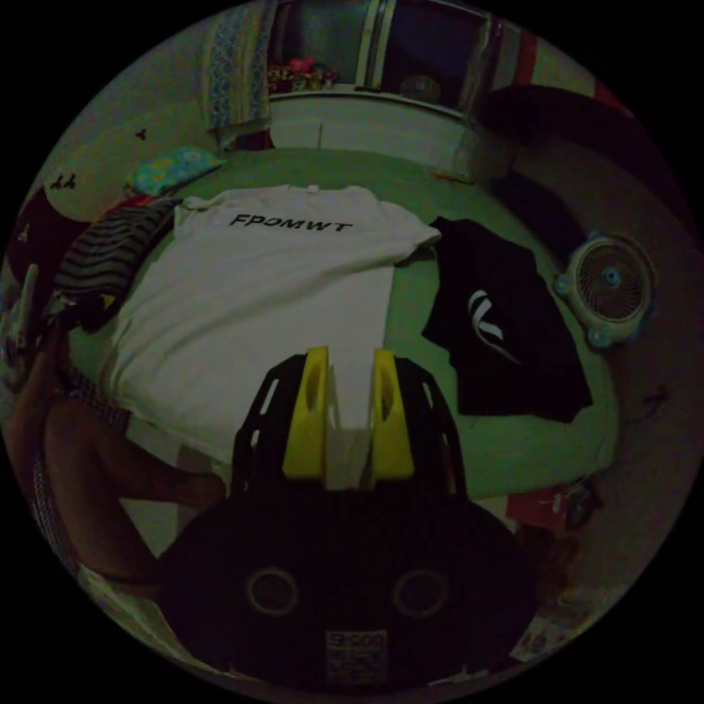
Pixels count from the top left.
Prompt: Where along the depth axis is the surface at column 226, row 328, counting from the camera? Tell me briefly.
Response: 28.2 cm or so.

Prompt: Can you tell how far the surface at column 176, row 332 is from the camera? Tell me briefly.
Response: That's 27.2 cm.

Prompt: Compare the surface at column 523, row 239 with the surface at column 506, row 399: which one is closer to the camera? Tell me briefly.
Response: That would be the surface at column 506, row 399.

Prompt: How far does the surface at column 284, row 188 sit from the surface at column 506, row 399? Tell me briefly.
Response: Approximately 81.9 cm.

Prompt: How far off is the surface at column 284, row 188 from whoever took this picture? Tell me briefly.
Response: Roughly 52.4 cm from the viewpoint.

Prompt: How far into the scene is the surface at column 471, row 376, counting from the camera? Tell me briefly.
Response: I'd estimate 27.3 cm.

Prompt: Report the depth value at the surface at column 340, row 218. Tell me briefly.
Response: The surface at column 340, row 218 sits about 43.4 cm away.

